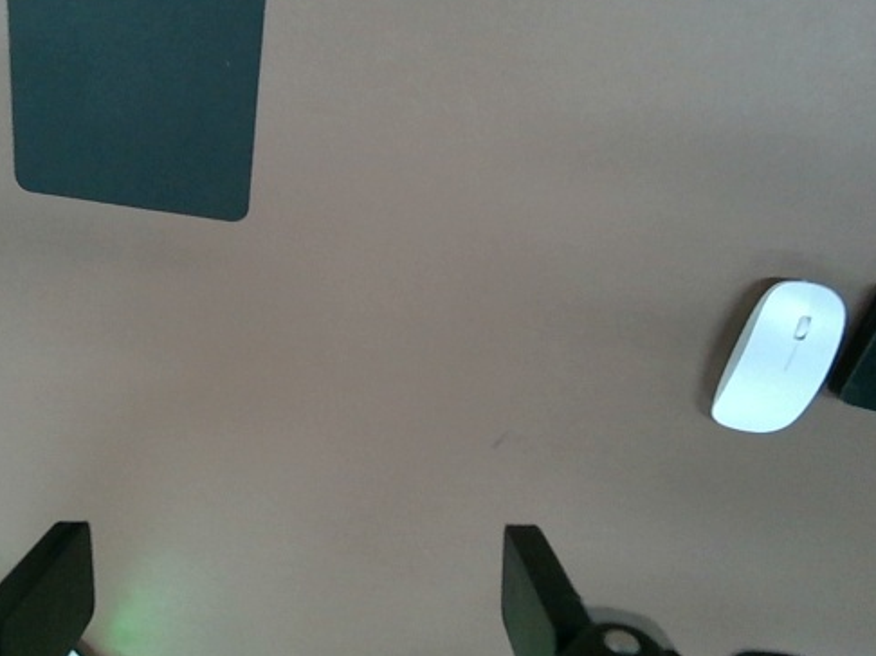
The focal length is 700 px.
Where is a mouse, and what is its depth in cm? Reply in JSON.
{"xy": [774, 375], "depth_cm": 45.6}
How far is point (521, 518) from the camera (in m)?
0.545
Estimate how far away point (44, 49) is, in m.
0.445
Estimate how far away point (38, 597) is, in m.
0.124
